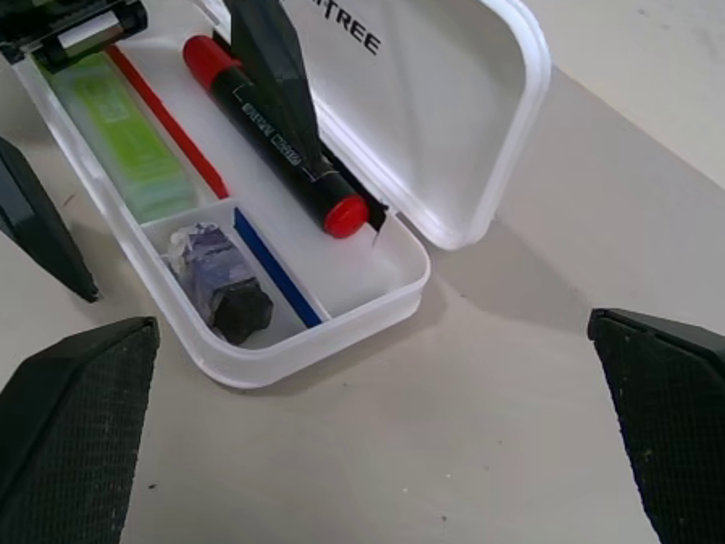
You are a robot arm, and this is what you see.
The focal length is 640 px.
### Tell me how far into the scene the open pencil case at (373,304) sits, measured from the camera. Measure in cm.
20.4 centimetres.

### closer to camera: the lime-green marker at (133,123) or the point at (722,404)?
The point at (722,404).

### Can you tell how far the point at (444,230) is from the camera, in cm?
22.4 centimetres.

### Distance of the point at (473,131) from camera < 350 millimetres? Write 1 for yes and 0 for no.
1

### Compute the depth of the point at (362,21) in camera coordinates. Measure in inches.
8.7 inches.

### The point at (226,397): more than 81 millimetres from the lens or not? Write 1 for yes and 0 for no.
1

